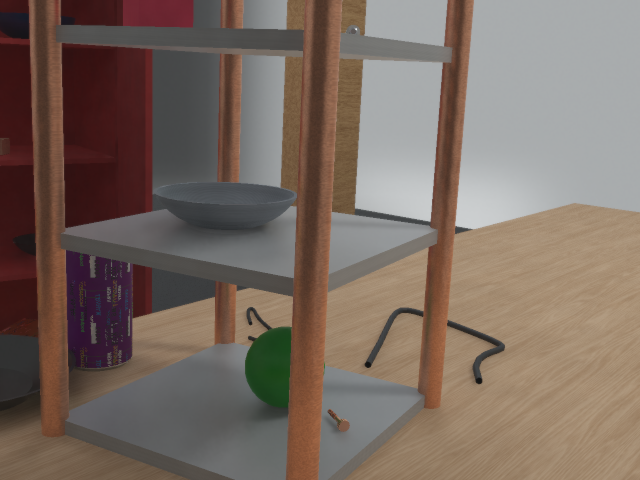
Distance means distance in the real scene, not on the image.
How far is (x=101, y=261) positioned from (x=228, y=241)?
0.634 feet

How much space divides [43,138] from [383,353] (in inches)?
16.62

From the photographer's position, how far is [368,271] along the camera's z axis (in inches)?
22.03

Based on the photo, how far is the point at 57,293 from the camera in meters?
0.596

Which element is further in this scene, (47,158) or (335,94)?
(47,158)

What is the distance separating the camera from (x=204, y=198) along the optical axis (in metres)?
0.690

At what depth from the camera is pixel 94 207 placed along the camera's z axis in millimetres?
2088

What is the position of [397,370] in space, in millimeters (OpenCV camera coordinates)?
(77, 130, 790)

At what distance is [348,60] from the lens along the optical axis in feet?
12.227

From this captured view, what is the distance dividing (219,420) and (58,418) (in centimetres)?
12.4

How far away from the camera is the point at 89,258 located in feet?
2.376

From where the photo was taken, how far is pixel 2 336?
76.7 centimetres

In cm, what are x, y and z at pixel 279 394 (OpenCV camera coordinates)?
(-3.2, 12.3, 63.4)

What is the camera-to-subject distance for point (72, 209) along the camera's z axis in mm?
2209

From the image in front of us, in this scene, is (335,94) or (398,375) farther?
(398,375)

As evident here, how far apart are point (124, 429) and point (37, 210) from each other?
0.179 m

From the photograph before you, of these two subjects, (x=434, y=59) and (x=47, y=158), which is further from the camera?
(x=434, y=59)
